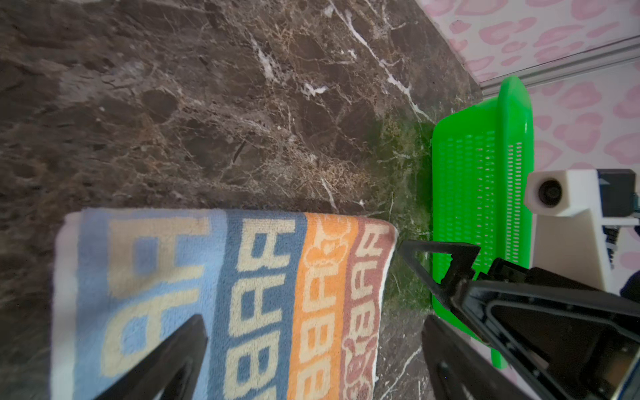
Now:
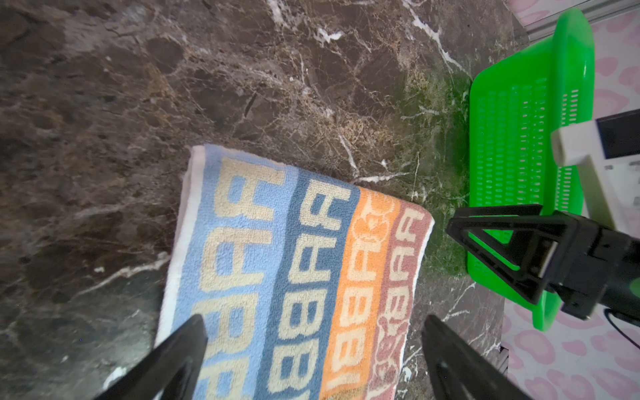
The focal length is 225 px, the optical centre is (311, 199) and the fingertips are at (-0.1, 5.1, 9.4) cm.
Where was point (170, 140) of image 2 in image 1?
[157, 187]
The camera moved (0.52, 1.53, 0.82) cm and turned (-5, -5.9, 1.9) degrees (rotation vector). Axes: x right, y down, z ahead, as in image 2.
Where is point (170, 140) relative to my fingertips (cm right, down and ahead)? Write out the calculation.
Same point in image 1: (157, 187)
Lens distortion: small, but non-square pixels can throw off triangulation
Depth ≈ 12.4 cm
Right of the camera ≈ -7.8 cm
Down from the camera ≈ -3.0 cm
Offset = (right, down, depth) − fingertips = (-7.8, -3.0, 12.4) − (-0.1, 5.1, 9.4) = (-7.7, -8.1, 3.0) cm
Would closing now pinch that exact spot? no
